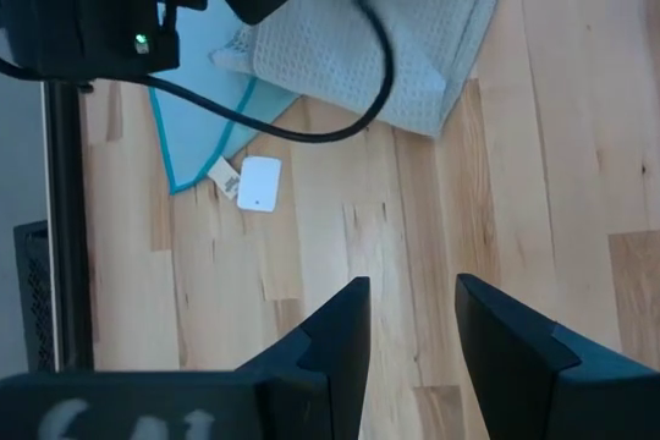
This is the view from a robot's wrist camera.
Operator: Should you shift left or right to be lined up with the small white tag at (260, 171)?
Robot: left
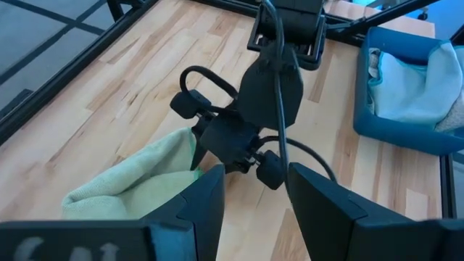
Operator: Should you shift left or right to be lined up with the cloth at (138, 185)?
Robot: left
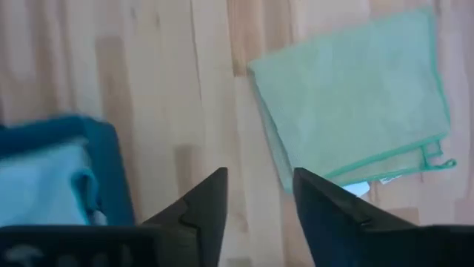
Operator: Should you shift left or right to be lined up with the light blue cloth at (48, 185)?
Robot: left
